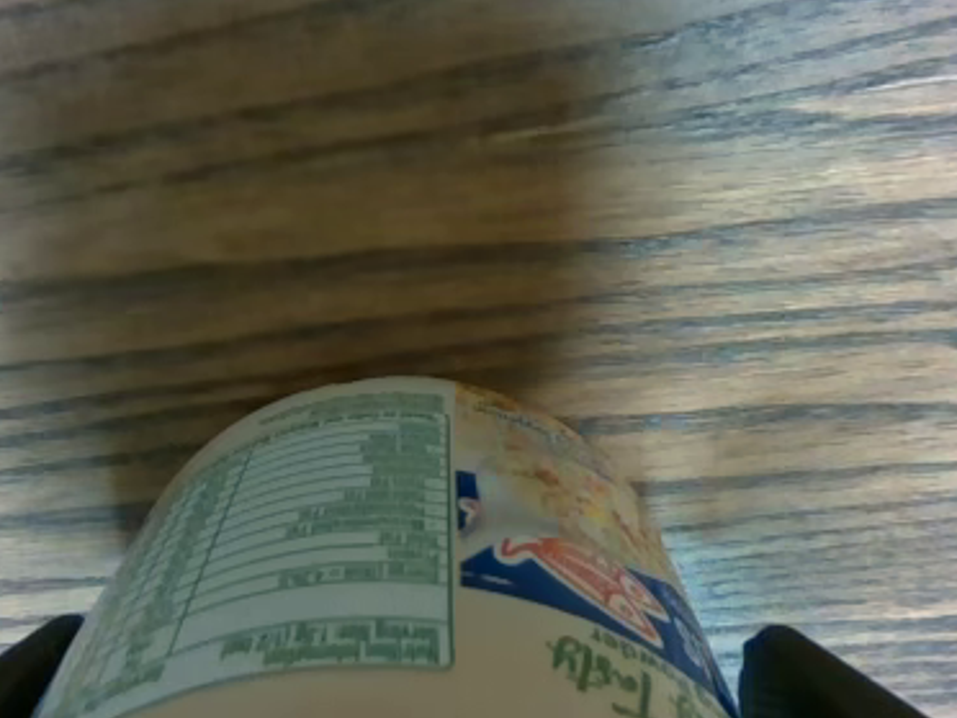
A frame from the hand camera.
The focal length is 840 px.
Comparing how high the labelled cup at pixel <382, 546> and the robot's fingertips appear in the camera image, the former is higher.
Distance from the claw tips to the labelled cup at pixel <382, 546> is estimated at 1.3 in.
